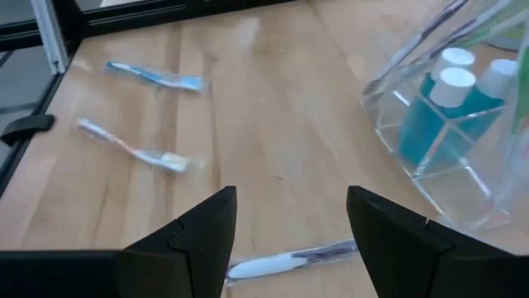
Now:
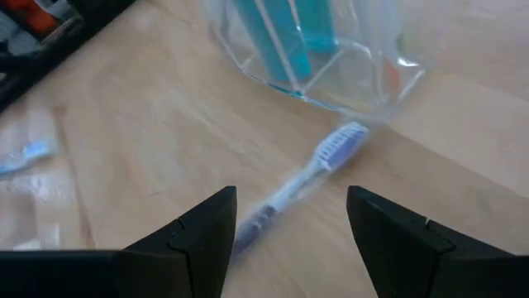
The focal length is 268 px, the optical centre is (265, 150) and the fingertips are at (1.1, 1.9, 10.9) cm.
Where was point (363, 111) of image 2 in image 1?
[455, 221]
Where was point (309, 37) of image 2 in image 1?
[443, 144]
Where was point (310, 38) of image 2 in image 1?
[443, 144]
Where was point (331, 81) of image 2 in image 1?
[441, 184]
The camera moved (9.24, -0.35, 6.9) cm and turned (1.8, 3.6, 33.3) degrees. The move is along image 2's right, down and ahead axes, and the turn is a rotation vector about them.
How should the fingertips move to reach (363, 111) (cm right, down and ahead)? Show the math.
Match in image 1: (455, 221)
Lens distortion: small
Corrected for the turn = (455, 221) rotated by (-1.8, -3.6, -33.3) degrees = (441, 119)
Shift in x = 441 - 363 = 78 px
Pixels from centre = 441 - 265 = 176 px
Depth = (focal length * move right - pixels from centre * move ahead) / shift = (268 * 9.24 - 176 * 6.9) / 78 = (2476.32 - 1214.4) / 78 = 1261.92 / 78 = 16.2 cm
Right of the camera = (x - centre x) * depth / focal length = (363 - 265) * 16.2 / 268 = 5.9 cm
Down from the camera = (y - centre y) * depth / focal length = (111 - 150) * 16.2 / 268 = -2.4 cm
From the fingertips = (right, down, depth) - fingertips = (5.9, -2.4, 16.2) - (1.1, 1.9, 10.9) = (4.8, -4.3, 5.3) cm
If I closed now, would that point be between the fingertips? no
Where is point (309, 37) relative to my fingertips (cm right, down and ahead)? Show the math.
Match in image 1: (443, 144)
Lens distortion: small
Corrected for the turn = (443, 144) rotated by (-1.8, -3.6, -33.3) degrees = (391, 64)
Shift in x = 391 - 309 = 82 px
Pixels from centre = 391 - 265 = 126 px
Depth = (focal length * move right - pixels from centre * move ahead) / shift = (268 * 9.24 - 126 * 6.9) / 82 = (2476.32 - 869.4) / 82 = 1606.92 / 82 = 19.6 cm
Right of the camera = (x - centre x) * depth / focal length = (309 - 265) * 19.6 / 268 = 3.2 cm
Down from the camera = (y - centre y) * depth / focal length = (37 - 150) * 19.6 / 268 = -8.3 cm
From the fingertips = (right, down, depth) - fingertips = (3.2, -8.3, 19.6) - (1.1, 1.9, 10.9) = (2.1, -10.2, 8.7) cm
If I closed now, would that point be between the fingertips? no
